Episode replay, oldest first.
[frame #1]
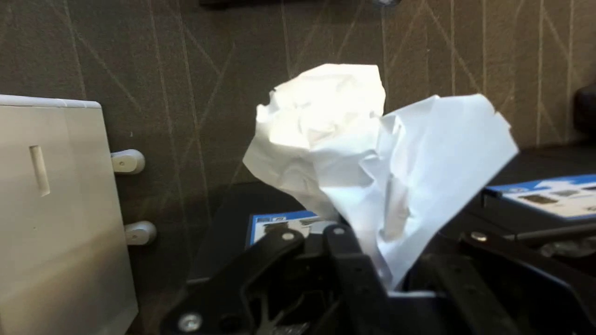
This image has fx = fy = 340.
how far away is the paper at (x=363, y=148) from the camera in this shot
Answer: 13.5cm
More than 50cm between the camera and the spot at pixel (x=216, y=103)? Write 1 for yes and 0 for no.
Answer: 1
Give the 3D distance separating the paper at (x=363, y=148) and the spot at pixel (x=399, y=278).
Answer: 5.0cm
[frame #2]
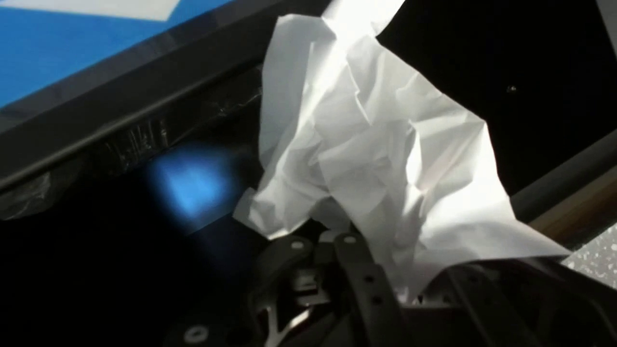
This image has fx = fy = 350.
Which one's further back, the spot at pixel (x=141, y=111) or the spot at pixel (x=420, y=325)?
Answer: The spot at pixel (x=141, y=111)
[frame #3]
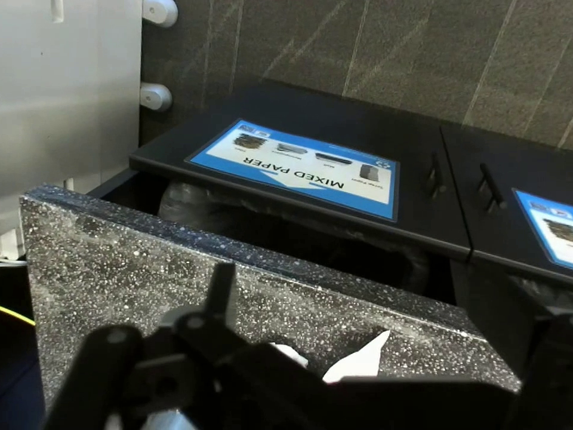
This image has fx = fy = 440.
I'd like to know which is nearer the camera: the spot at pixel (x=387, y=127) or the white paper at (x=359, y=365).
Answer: The white paper at (x=359, y=365)
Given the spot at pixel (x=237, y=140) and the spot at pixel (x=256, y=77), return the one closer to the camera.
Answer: The spot at pixel (x=237, y=140)
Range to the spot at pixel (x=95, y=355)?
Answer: 9.7cm
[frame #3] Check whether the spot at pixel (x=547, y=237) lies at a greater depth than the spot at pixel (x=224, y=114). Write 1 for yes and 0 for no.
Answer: 0
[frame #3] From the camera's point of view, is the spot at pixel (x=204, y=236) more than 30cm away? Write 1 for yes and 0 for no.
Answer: 1
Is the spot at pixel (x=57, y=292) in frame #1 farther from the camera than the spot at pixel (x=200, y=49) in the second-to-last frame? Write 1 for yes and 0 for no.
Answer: 1
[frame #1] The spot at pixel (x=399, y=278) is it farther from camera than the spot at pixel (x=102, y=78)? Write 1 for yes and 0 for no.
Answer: 0
